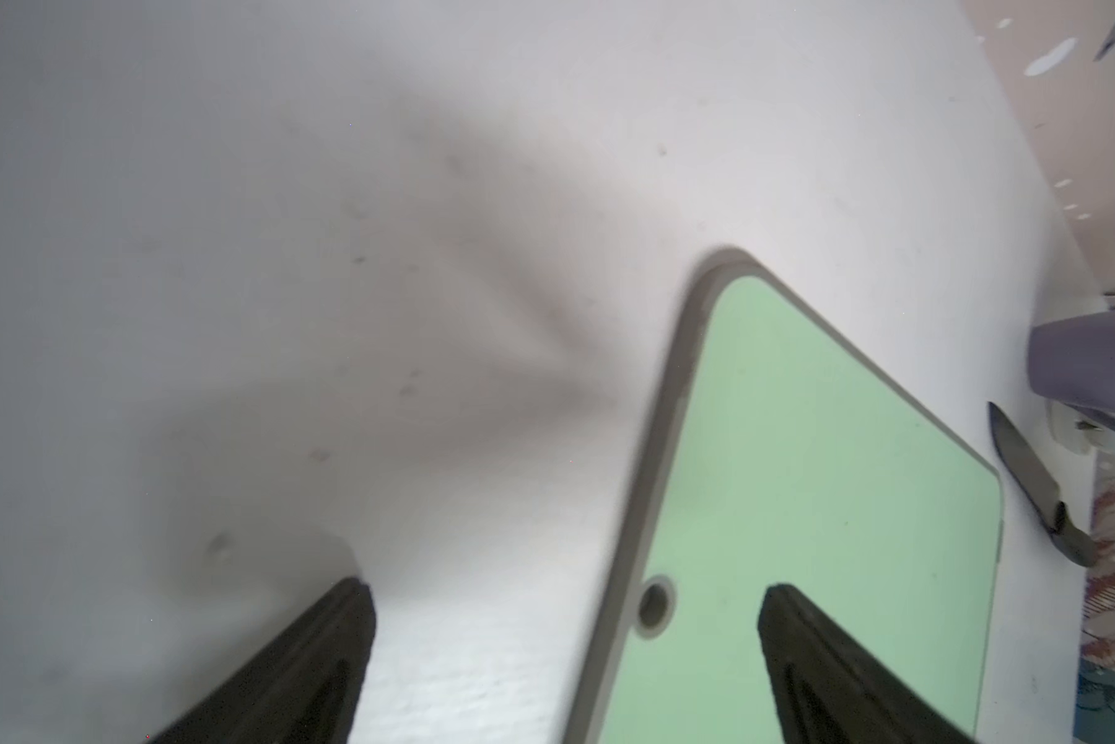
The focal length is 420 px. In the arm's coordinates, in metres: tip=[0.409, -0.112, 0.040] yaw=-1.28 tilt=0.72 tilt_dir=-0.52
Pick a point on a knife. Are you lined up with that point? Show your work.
Knife: at (1013, 447)
Where the gripper would land if it went straight down: (527, 560)
Gap right in the picture ≈ 0.403 m
Gap up in the picture ≈ -0.009 m (measured parallel to the ground, though from here the point appears above the landing spot)
Picture right, in the arm's axes = (cos(yaw), sin(yaw)) = (cos(-1.28), sin(-1.28)) = (0.287, -0.958)
Picture up, in the arm's axes = (-sin(yaw), cos(yaw)) = (0.958, 0.287)
Move = gap right × picture right + gap up × picture up = 0.403 × (0.287, -0.958) + (-0.009) × (0.958, 0.287) = (0.107, -0.389) m
New position = tip + move = (0.409, -0.112) + (0.107, -0.389) = (0.516, -0.501) m
Length of the move = √(0.107² + (-0.389)²) = 0.403 m
Lined up (within 0.02 m)? 0.403 ≥ 0.02, so no
